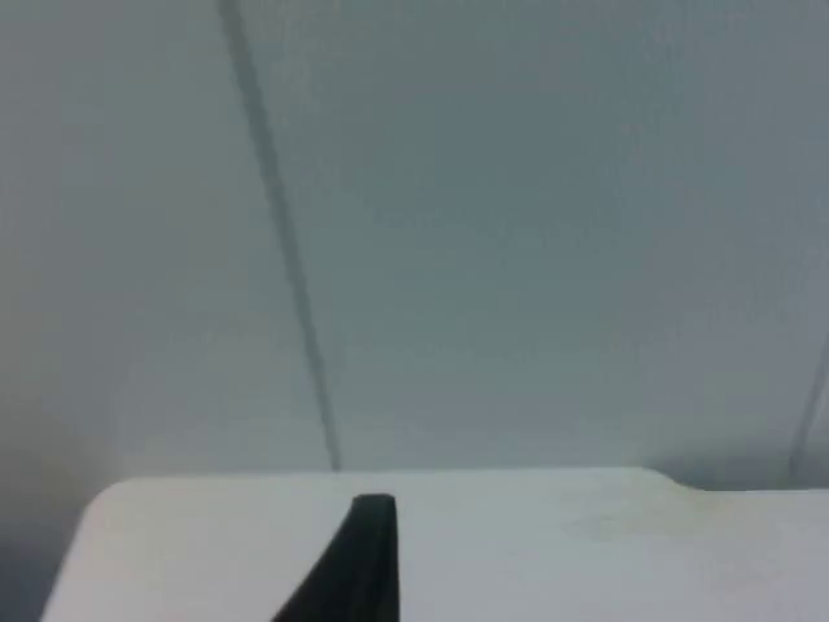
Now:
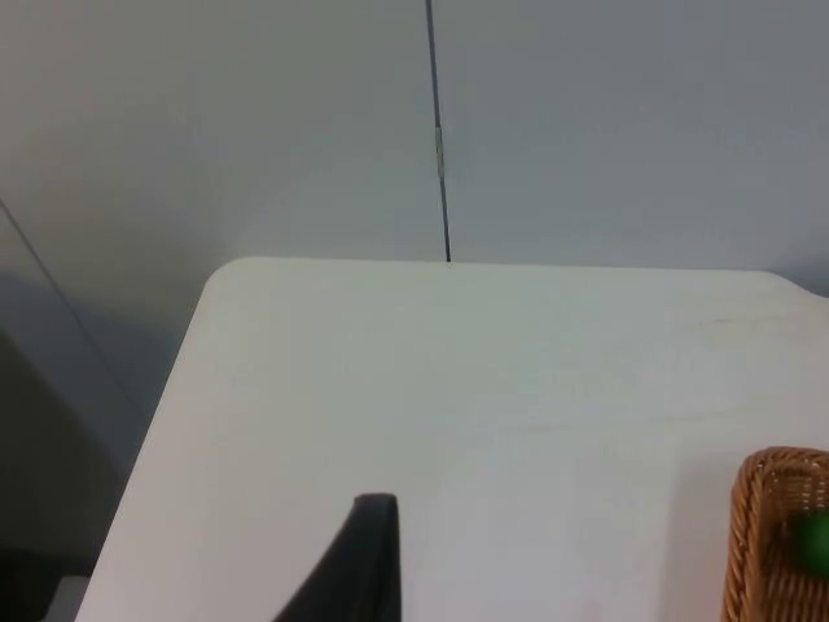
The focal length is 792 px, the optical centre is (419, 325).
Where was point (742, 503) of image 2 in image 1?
out of view
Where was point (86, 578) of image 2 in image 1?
out of view
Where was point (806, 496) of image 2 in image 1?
out of view
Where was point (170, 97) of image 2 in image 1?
[14, 332]
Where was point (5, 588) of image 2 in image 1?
out of view
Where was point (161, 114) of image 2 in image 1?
[5, 348]
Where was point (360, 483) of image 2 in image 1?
out of view
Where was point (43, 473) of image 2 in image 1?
out of view
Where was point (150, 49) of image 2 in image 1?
out of view
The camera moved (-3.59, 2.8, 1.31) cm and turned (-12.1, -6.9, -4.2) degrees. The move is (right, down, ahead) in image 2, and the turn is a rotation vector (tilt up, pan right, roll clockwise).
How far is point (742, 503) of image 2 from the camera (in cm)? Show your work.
Same point in image 1: out of view, so can't triangulate
Estimated depth ≈ 47.1 cm
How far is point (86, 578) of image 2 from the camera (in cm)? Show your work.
Same point in image 1: out of view, so can't triangulate
Estimated depth ≈ 139.4 cm
